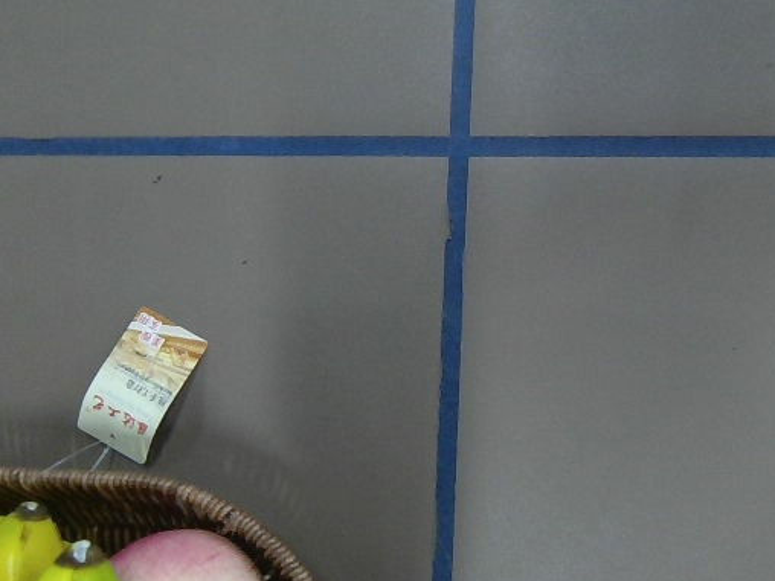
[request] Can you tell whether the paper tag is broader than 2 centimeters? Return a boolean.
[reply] true
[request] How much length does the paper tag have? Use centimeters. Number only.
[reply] 7.0
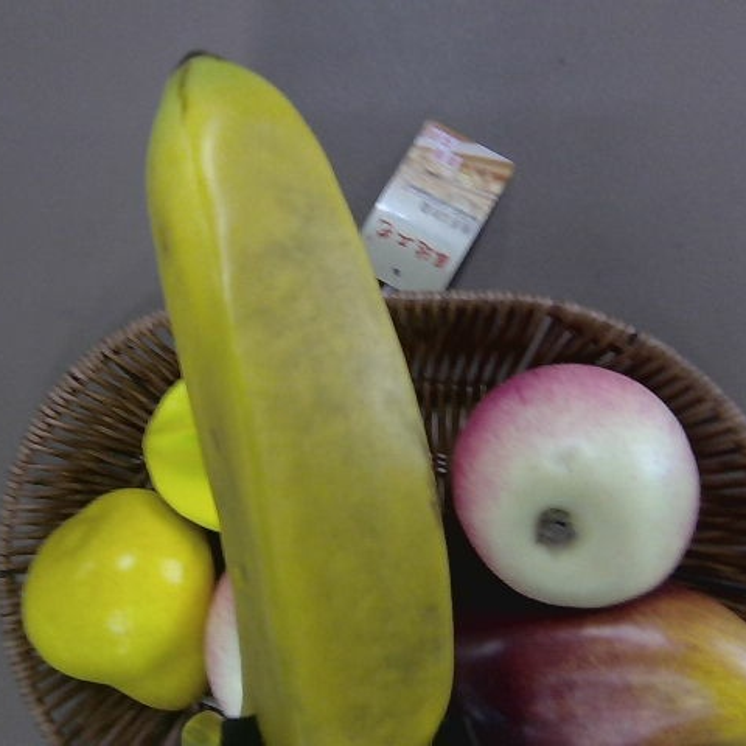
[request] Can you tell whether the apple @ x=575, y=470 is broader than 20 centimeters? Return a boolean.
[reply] false
